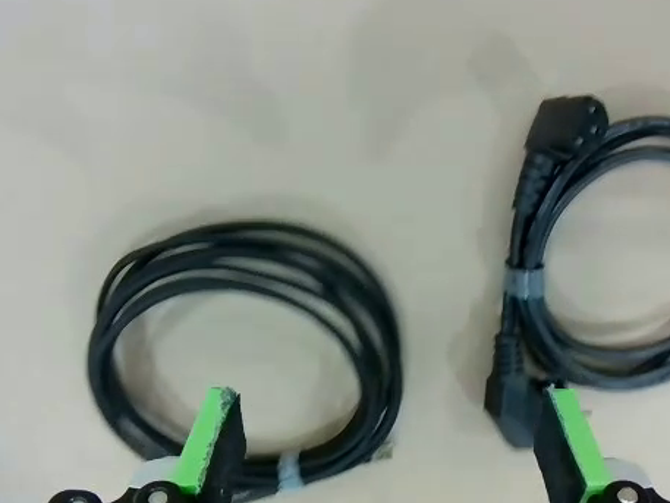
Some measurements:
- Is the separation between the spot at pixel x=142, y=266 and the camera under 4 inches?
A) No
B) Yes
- A
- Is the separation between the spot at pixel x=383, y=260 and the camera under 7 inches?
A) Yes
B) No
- B
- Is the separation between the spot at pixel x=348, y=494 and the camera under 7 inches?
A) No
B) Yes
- A
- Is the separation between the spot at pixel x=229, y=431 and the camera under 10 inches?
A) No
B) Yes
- B
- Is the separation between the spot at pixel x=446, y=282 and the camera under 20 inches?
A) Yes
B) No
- A
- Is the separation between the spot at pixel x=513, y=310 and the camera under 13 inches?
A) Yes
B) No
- A
